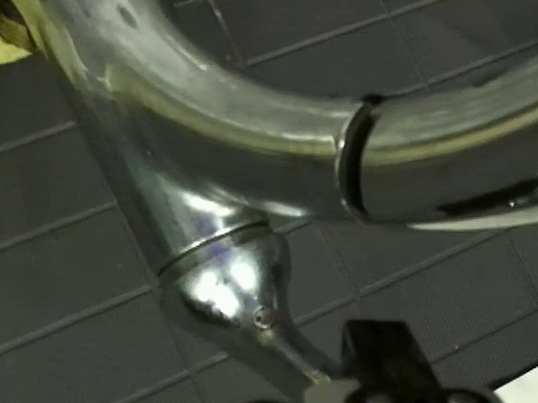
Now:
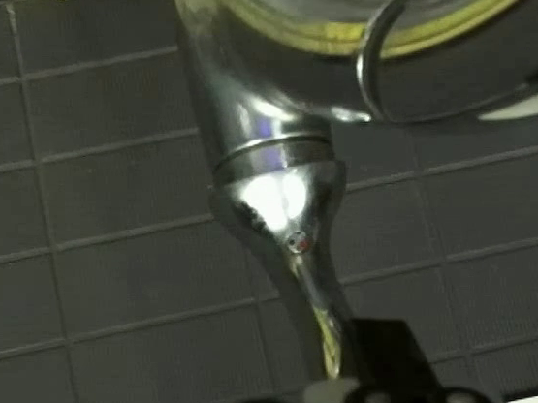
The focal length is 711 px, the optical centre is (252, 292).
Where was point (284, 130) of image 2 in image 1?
[227, 223]
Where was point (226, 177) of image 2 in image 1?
[173, 276]
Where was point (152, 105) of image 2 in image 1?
[41, 192]
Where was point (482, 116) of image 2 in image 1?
[476, 217]
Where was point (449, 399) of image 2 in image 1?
on the gripper
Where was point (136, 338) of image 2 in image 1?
out of view
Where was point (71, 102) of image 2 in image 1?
out of view
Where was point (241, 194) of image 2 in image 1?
[193, 289]
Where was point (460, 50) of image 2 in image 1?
[456, 165]
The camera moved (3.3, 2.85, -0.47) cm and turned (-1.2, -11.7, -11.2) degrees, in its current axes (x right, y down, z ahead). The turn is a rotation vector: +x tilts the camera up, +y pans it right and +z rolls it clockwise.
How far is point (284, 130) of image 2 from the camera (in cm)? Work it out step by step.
In image 1: (227, 223)
Lens distortion: small
Without the rotation = (227, 223) rotated by (1.2, 11.7, 11.2) degrees = (388, 218)
Shift in x = 388 − 284 = 104 px
Pixels from centre = 388 − 252 = 136 px
Depth = (focal length × move right − pixels from centre × move ahead) ÷ shift = (711 × 3.3 − 136 × (-0.47)) ÷ 104 = (2346.3 − (-63.92)) ÷ 104 = 2410.22 ÷ 104 = 23.2 cm
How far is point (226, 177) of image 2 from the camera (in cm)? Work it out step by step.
In image 1: (173, 276)
Lens distortion: small
Without the rotation = (173, 276) rotated by (1.2, 11.7, 11.2) degrees = (324, 260)
Shift in x = 324 − 226 = 98 px
Pixels from centre = 324 − 252 = 72 px
Depth = (focal length × move right − pixels from centre × move ahead) ÷ shift = (711 × 3.3 − 72 × (-0.47)) ÷ 98 = (2346.3 − (-33.84)) ÷ 98 = 2380.14 ÷ 98 = 24.3 cm
